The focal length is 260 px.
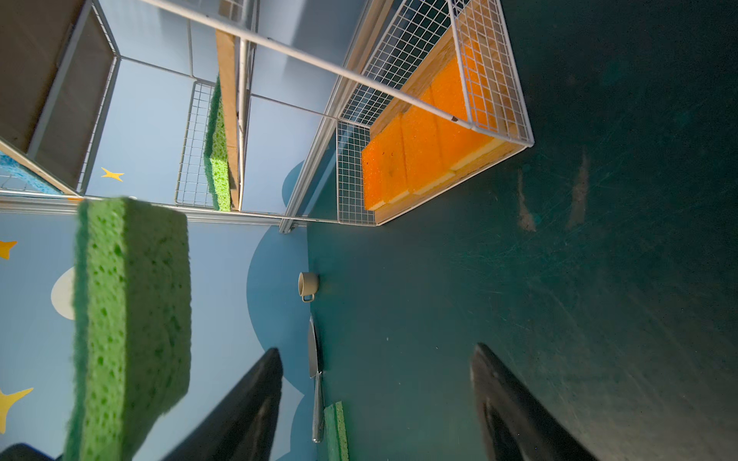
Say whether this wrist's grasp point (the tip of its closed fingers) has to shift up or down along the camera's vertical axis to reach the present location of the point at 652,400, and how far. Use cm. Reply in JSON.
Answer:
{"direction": "down", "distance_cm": 5.7}

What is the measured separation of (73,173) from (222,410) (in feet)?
1.268

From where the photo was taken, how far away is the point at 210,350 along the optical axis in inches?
30.69

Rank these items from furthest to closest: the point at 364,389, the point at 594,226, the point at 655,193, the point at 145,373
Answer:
the point at 364,389, the point at 594,226, the point at 655,193, the point at 145,373

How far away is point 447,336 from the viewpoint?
31.7 centimetres

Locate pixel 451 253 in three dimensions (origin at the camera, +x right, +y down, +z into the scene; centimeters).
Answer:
(10.2, 4.1, 31.9)

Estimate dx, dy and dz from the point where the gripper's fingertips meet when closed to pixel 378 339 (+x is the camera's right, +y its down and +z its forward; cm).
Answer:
(1.6, 15.2, 36.7)

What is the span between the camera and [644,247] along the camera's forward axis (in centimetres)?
17.0

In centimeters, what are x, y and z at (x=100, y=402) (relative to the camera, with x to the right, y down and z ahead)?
(-12.5, 8.0, 12.0)

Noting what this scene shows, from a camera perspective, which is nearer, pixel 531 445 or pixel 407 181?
pixel 531 445

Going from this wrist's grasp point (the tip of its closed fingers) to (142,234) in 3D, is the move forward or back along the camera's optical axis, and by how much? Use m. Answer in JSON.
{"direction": "forward", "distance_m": 0.044}

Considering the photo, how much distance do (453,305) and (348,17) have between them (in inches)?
16.92

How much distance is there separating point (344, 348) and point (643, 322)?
533 millimetres

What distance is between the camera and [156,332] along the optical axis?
0.143 meters

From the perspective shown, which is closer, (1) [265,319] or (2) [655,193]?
(2) [655,193]

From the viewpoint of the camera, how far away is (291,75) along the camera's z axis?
1.632 ft

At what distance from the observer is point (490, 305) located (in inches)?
10.54

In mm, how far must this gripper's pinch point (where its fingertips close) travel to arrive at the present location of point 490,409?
41

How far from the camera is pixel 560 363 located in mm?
208

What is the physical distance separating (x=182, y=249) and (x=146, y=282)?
33mm

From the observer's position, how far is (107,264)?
0.126 m

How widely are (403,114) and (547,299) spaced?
28.6 centimetres

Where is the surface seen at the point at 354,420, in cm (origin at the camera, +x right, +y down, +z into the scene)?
(-3.0, 38.5, 52.7)

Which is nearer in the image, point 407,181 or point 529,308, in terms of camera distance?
point 529,308

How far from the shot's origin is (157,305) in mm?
144

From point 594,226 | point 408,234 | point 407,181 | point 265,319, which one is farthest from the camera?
point 265,319

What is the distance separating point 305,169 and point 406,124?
37.0 cm
